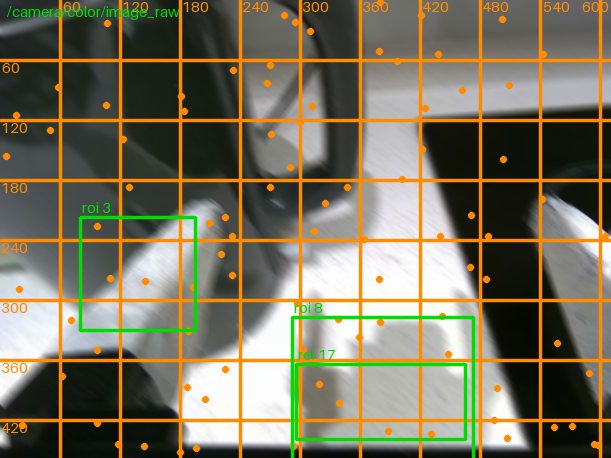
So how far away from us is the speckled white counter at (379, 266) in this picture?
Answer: 32.8 cm
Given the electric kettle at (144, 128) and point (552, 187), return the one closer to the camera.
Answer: the electric kettle at (144, 128)
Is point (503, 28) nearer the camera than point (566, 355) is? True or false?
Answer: false
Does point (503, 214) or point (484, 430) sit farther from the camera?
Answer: point (503, 214)
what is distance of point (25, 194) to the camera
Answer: 15.7 cm
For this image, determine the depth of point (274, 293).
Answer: 31.1 cm
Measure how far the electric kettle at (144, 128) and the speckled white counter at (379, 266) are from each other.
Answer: 22.1 cm
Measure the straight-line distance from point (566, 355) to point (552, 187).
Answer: 15.9 cm
